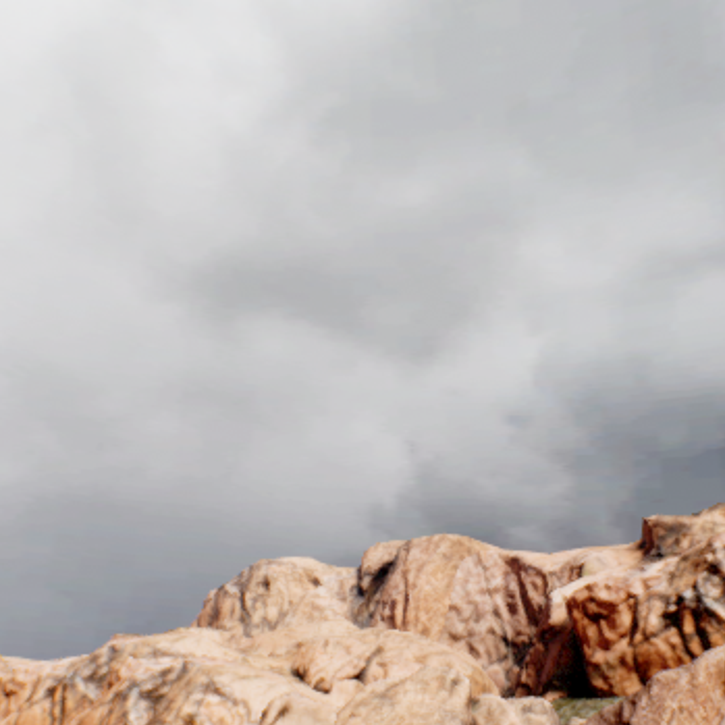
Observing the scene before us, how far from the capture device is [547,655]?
71209 mm

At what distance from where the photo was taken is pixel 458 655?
6763 centimetres

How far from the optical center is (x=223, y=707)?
167 ft

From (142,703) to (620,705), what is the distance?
177 ft

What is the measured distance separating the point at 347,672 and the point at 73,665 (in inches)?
1104

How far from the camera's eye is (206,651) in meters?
69.3

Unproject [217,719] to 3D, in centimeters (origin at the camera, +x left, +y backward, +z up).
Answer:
(1070, -4998, -2756)

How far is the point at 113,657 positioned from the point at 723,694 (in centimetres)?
7111

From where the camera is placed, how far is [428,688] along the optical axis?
10.3 m

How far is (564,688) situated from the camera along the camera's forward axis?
219 feet

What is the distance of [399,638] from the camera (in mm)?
69924

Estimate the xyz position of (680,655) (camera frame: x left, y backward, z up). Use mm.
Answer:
(-29138, -54382, -27102)

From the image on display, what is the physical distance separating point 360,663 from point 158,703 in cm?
2041

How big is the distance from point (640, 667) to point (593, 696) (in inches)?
275

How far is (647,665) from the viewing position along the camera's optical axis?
5641 cm

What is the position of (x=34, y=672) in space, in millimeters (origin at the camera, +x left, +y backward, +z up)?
(32917, -71111, -32550)

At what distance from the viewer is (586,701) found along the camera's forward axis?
59.5 metres
